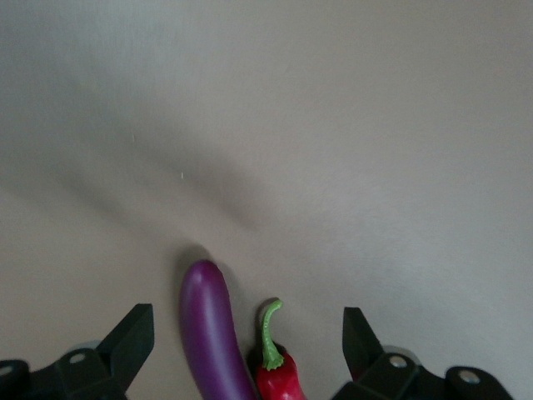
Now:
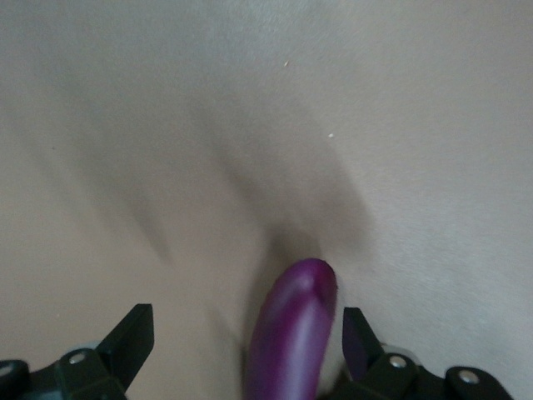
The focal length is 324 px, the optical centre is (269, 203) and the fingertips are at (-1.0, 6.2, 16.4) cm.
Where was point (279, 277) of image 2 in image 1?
[183, 280]
